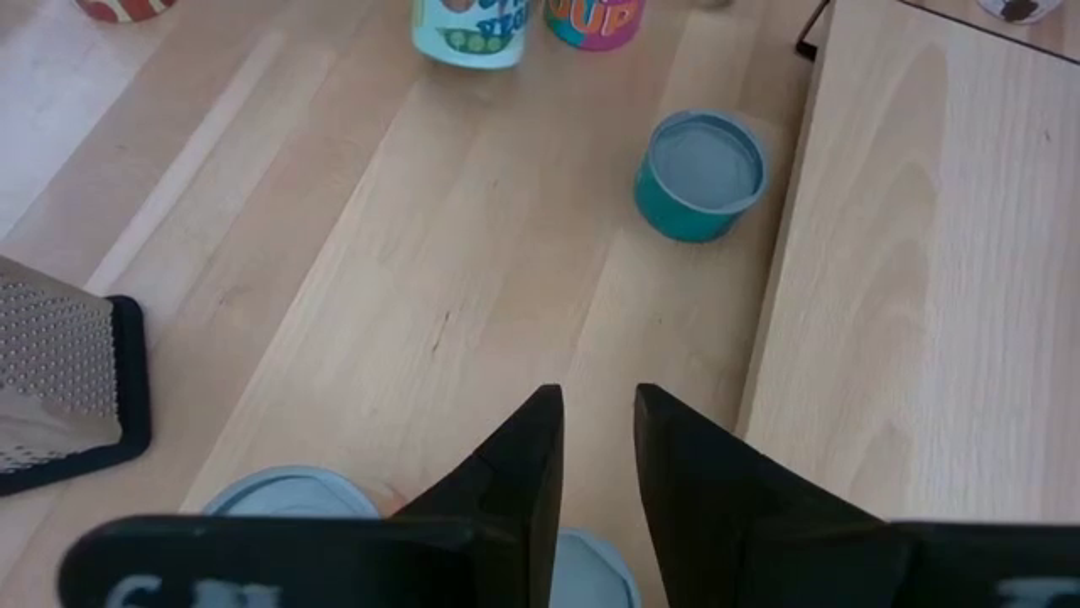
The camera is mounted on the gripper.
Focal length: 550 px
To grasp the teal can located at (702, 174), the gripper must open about 3 inches.
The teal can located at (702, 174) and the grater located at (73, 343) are 12 inches apart.
